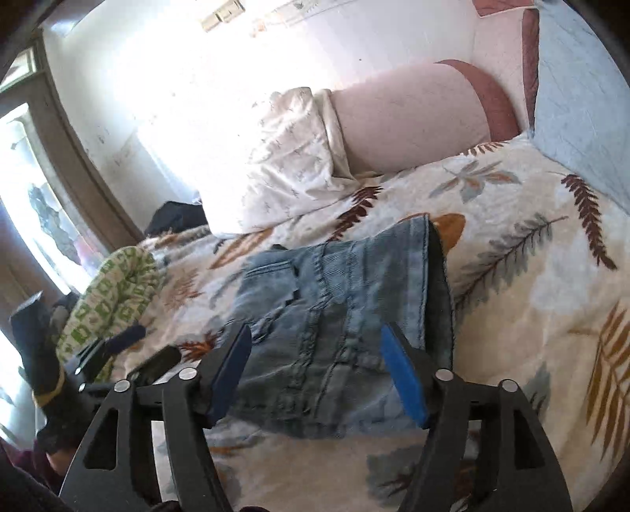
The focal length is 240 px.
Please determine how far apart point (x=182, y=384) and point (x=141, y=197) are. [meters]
1.420 meters
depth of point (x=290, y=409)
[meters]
0.153 meters
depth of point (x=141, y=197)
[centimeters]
107.3 centimeters
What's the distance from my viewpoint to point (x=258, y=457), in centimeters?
16.4 centimeters
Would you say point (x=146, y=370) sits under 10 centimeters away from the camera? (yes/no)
no
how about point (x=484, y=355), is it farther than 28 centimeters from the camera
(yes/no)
no
